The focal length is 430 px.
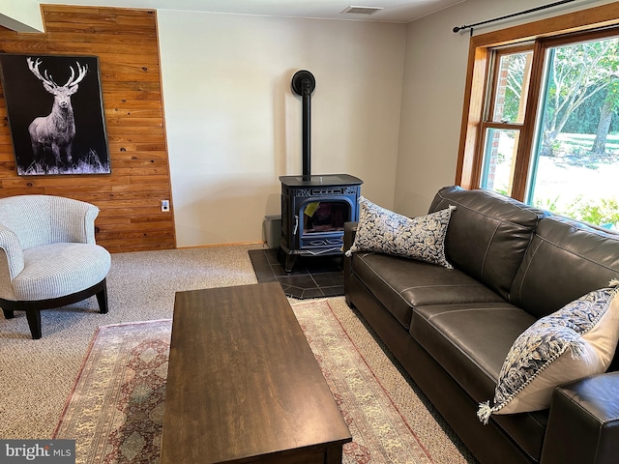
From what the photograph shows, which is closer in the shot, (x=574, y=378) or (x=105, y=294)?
(x=574, y=378)

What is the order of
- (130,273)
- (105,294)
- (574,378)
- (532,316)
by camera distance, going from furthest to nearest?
(130,273) > (105,294) > (532,316) > (574,378)

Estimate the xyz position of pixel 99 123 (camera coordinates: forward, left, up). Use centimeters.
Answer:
(395, 194, 100)

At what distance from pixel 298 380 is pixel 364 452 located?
0.54 meters

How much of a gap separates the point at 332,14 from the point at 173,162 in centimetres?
209

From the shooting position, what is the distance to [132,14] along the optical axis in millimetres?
3830

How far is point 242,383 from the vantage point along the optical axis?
62.9 inches

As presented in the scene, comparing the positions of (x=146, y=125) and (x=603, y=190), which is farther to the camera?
(x=146, y=125)

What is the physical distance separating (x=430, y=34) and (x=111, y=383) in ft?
12.6

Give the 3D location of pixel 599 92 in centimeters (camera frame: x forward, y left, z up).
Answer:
(258, -174, 84)

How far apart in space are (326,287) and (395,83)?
242 centimetres

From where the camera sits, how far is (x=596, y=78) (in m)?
2.59

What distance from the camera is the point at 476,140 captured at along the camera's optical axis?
360 cm

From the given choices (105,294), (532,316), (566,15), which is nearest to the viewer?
(532,316)

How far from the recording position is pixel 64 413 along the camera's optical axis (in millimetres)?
2064

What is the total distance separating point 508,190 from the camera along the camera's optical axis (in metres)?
3.35

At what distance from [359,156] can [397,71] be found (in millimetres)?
973

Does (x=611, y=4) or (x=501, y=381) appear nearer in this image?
(x=501, y=381)

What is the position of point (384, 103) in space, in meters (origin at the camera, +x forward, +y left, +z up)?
(4.62, -0.81, 1.38)

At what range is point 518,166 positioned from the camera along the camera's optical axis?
10.4 feet

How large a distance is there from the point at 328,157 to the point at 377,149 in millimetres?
571

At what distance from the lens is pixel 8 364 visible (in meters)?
2.46

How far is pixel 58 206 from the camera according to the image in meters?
3.14
